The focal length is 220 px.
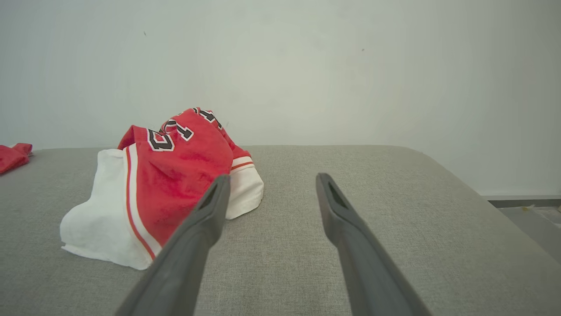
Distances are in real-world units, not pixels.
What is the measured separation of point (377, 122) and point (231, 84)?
0.453 metres

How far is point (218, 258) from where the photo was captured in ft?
0.760

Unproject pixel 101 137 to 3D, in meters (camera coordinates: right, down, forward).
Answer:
(-0.573, -0.062, 0.677)

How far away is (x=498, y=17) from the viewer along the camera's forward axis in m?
0.530

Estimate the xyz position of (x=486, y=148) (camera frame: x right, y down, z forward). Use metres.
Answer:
(0.707, -0.027, 0.707)

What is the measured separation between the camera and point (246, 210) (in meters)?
0.285

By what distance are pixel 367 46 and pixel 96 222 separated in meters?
0.656

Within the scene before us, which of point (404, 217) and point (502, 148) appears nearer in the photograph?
point (404, 217)

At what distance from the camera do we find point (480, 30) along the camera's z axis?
0.546 m

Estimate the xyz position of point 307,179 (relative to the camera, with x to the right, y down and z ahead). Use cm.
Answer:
(4.6, 3.9, 35.9)

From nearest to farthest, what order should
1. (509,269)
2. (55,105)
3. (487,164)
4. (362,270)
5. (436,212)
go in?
(362,270) < (509,269) < (436,212) < (55,105) < (487,164)

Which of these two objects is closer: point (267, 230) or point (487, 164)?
point (267, 230)

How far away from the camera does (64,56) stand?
0.567 m

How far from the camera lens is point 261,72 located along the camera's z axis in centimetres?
59.3

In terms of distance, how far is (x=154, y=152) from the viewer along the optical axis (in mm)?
223

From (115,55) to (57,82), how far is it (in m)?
0.215

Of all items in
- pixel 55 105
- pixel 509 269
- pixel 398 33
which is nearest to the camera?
pixel 509 269

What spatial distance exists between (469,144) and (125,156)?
93.2cm

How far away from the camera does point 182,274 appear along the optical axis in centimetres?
6.2

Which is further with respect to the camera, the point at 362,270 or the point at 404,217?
the point at 404,217

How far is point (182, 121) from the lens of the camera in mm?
240

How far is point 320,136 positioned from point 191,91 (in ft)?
1.334

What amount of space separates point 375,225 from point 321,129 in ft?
1.421
